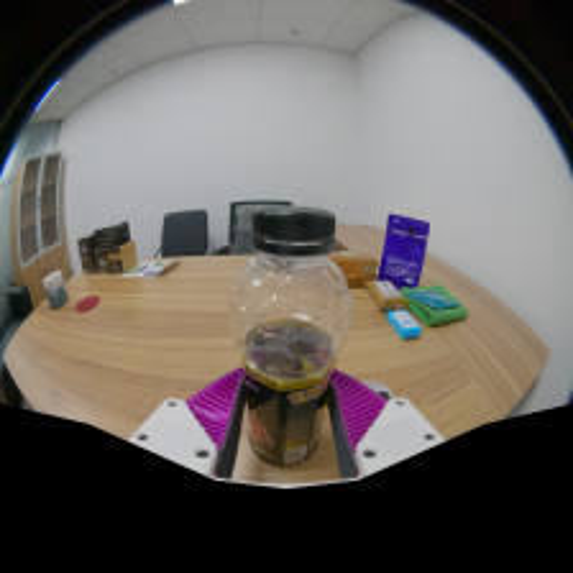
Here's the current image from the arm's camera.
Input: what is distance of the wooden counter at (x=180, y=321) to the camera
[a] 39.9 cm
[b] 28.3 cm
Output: a
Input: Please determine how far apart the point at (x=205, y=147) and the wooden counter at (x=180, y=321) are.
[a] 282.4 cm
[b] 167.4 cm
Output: b
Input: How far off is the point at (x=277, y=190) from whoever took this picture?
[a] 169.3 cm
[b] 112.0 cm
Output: a
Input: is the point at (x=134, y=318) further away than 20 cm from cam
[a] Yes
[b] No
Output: a
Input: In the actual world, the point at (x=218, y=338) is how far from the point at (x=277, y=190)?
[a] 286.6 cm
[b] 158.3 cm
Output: b
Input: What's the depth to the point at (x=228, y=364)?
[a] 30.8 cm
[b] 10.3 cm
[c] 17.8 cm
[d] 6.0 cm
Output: a
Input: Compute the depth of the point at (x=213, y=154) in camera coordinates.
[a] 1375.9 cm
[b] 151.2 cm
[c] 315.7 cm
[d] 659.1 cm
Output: b
